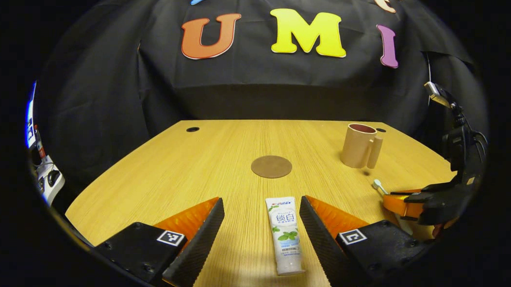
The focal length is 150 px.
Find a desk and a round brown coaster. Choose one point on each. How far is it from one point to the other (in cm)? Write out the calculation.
Desk: at (188, 167), depth ≈ 31.3 cm
Round brown coaster: at (271, 167), depth ≈ 32.6 cm
Difference in the image plane ≈ 18.5 cm
Depth difference = 32.6 - 31.3 = 1.3 cm
Total distance = √(difference in the image plane² + depth difference²) = √(18.5² + 1.3²) = 18.5 cm
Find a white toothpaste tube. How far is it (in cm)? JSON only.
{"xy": [285, 235], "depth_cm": 15.3}
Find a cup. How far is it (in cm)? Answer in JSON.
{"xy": [360, 145], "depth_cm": 28.1}
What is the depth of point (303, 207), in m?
0.134
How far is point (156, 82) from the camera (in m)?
0.570
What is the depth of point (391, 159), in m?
0.318
